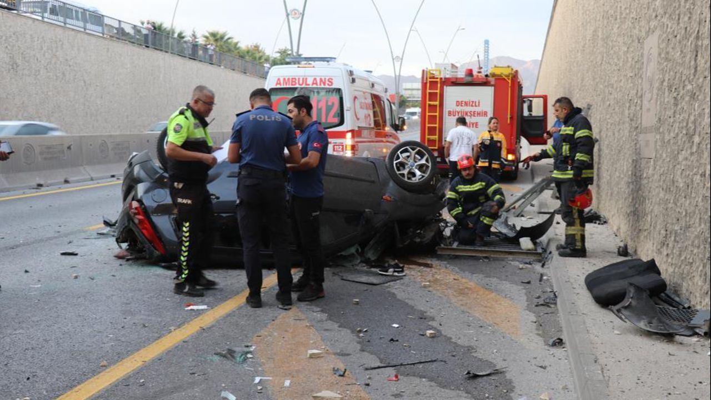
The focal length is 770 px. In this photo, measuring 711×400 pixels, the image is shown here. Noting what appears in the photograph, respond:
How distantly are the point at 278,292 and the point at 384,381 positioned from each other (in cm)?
210

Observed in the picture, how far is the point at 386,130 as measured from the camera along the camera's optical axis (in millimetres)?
16828

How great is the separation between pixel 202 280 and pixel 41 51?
24514mm

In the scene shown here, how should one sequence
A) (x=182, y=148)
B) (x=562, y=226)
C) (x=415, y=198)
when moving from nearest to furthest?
(x=182, y=148) → (x=415, y=198) → (x=562, y=226)

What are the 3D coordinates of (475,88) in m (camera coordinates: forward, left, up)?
(20.02, -3.14, 2.91)

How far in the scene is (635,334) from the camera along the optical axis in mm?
5535

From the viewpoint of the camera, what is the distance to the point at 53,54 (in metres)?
29.3

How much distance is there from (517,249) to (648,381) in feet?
16.7

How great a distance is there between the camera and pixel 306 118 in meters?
6.92

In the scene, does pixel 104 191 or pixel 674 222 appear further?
pixel 104 191

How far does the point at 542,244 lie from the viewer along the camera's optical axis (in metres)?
10.0

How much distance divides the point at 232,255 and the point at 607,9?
7.93m

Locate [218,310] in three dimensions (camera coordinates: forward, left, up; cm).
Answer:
(639, 114, -92)

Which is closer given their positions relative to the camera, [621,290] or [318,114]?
[621,290]

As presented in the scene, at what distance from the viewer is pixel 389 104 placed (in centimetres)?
1762

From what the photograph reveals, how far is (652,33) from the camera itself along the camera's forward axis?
8.06 metres

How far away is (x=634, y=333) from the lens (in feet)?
18.2

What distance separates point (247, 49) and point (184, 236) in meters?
70.7

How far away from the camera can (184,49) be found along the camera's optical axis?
4284cm

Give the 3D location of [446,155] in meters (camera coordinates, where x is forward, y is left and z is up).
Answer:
(16.58, -1.98, 0.97)

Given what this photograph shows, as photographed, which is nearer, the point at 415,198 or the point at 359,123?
the point at 415,198

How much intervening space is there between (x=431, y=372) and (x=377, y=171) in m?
3.94

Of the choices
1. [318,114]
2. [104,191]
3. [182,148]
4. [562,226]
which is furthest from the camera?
[104,191]
